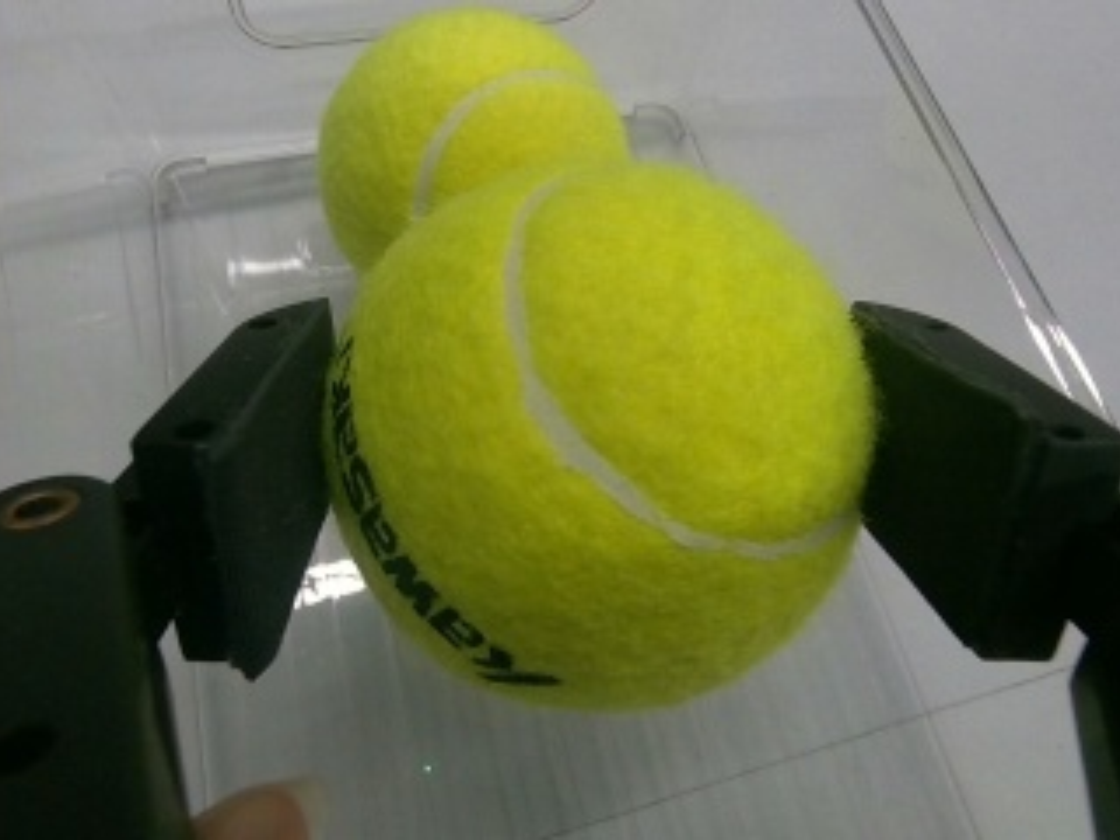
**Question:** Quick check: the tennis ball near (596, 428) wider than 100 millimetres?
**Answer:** nope

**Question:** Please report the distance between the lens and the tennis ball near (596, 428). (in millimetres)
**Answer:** 76

